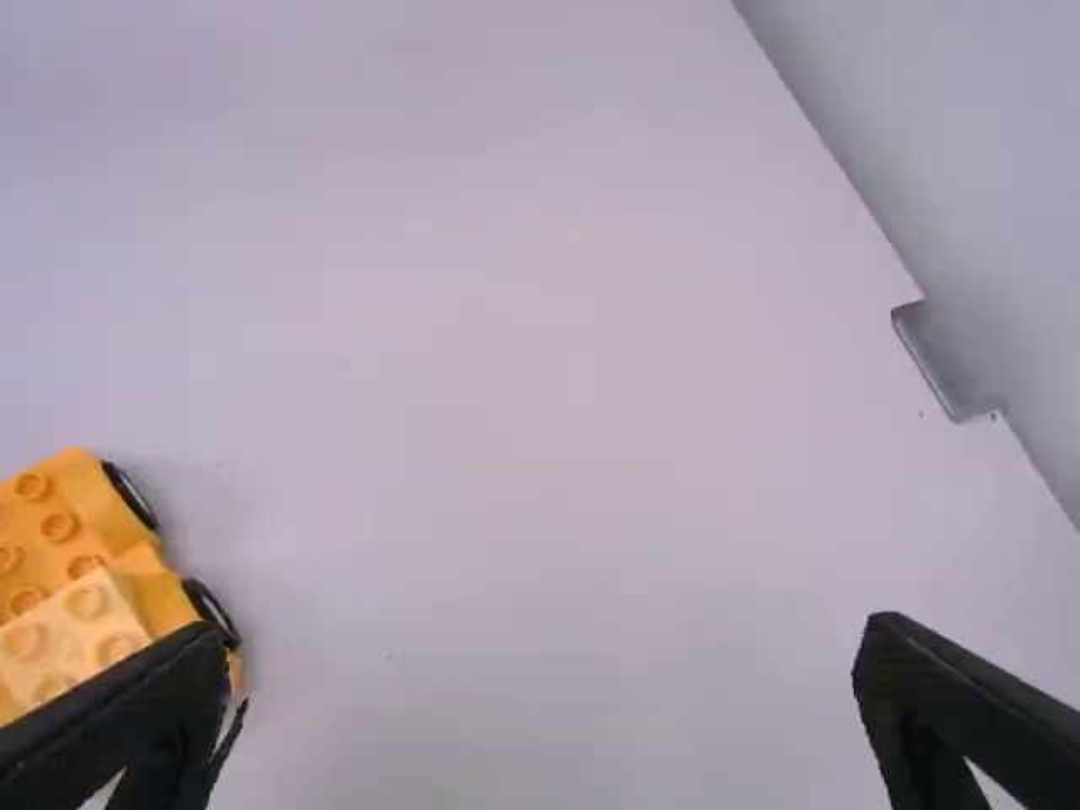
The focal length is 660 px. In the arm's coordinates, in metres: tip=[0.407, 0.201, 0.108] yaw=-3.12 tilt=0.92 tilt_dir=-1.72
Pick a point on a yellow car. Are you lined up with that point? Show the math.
Yellow car: pixel (76, 547)
Where the gripper would land if lowered vertically: (454, 697)
Gap right in the picture ≈ -0.119 m
Gap up in the picture ≈ 0.041 m
Picture right, in the arm's axes = (cos(yaw), sin(yaw)) = (cos(-3.12), sin(-3.12)) = (-1.000, -0.022)
Picture up, in the arm's axes = (-sin(yaw), cos(yaw)) = (0.022, -1.000)
Move = gap right * picture right + gap up * picture up = -0.119 * (-1.000, -0.022) + 0.041 * (0.022, -1.000) = (0.120, -0.038) m
Goal = tip + move = (0.407, 0.201) + (0.120, -0.038) = (0.527, 0.163) m
Distance to move = sqrt(0.120^2 + (-0.038)^2) = 0.126 m
Lined up (within 0.02 m)? 0.126 >= 0.02, so no
